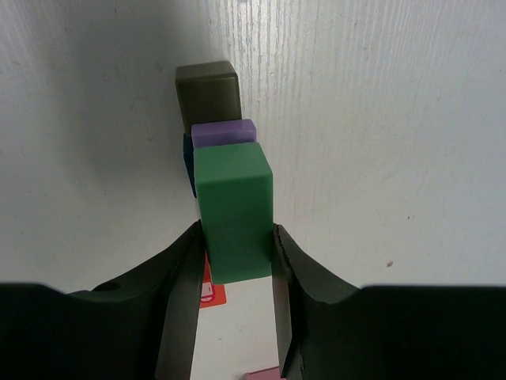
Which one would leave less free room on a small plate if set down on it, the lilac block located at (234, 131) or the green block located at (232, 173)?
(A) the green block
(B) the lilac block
A
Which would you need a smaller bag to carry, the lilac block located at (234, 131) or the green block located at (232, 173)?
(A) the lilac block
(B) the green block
A
